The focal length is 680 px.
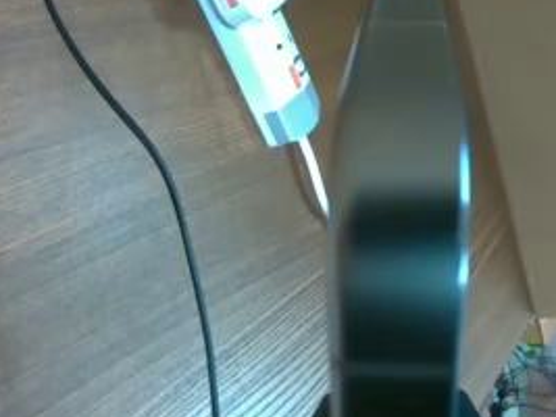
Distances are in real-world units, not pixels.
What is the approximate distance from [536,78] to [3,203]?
25.48 inches

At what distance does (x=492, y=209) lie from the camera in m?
0.862

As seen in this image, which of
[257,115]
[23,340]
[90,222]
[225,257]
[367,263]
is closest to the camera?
[367,263]

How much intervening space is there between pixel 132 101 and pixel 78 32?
0.053 metres

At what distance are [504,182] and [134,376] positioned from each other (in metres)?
0.610

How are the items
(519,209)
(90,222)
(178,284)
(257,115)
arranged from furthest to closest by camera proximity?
(519,209) > (257,115) > (178,284) > (90,222)

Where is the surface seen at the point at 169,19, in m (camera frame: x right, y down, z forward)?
(-0.074, -0.132, 0.488)

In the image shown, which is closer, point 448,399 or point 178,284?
point 448,399

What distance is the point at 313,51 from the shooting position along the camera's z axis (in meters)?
0.604

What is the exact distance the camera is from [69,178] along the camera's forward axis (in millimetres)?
422

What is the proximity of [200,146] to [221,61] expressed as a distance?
0.071 m

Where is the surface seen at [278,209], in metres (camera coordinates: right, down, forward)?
(0.002, 0.001, 0.552)

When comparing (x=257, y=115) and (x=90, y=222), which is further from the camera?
(x=257, y=115)

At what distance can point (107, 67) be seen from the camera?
1.464 feet

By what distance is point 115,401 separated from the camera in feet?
1.414

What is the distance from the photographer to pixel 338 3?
641 mm

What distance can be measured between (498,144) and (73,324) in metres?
0.633

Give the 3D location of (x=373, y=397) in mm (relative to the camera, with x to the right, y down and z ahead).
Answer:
(8, 16, 58)

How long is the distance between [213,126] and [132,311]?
14.6cm

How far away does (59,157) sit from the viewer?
1.369 feet

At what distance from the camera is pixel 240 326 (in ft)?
1.675

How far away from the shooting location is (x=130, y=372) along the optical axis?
440 mm
